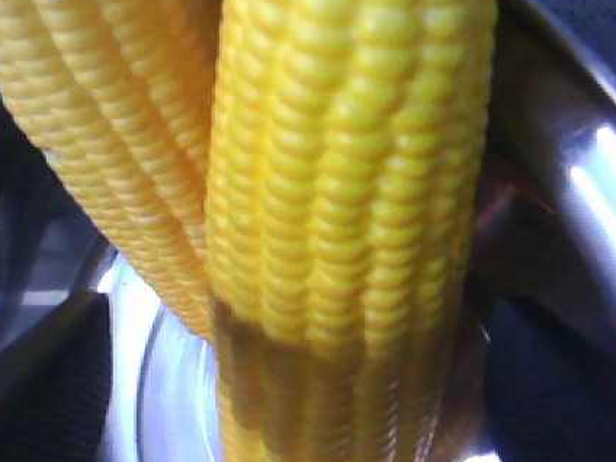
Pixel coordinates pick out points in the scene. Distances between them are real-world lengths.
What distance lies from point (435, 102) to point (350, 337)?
0.041 meters

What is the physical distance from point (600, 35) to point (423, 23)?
0.543 ft

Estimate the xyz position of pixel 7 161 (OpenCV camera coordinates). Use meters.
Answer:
(-0.082, -0.019, 0.198)

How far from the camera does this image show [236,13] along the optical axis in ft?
0.306

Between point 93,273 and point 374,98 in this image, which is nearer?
point 374,98

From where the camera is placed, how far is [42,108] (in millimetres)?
123

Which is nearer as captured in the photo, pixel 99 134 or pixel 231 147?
pixel 231 147

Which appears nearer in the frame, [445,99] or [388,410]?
[445,99]

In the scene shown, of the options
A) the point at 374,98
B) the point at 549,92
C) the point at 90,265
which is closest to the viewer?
the point at 374,98

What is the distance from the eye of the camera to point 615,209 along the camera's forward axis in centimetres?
9.9

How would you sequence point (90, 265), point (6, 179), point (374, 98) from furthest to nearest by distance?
point (90, 265) → point (6, 179) → point (374, 98)

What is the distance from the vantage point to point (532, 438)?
10.9 cm

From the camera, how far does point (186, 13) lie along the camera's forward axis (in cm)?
11.1

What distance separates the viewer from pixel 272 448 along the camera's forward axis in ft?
0.439

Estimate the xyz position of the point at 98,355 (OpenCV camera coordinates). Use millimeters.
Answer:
(-32, 19, 113)

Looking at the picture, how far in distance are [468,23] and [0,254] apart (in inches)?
6.79

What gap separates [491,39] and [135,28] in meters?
0.054

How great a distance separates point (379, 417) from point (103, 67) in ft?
0.240

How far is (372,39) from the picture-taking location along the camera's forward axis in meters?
0.081

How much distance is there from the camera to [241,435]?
0.138 meters

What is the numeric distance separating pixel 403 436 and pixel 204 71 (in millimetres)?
72

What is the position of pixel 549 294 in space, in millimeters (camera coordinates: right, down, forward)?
(46, 12, 141)

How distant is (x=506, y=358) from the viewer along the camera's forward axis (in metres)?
0.119
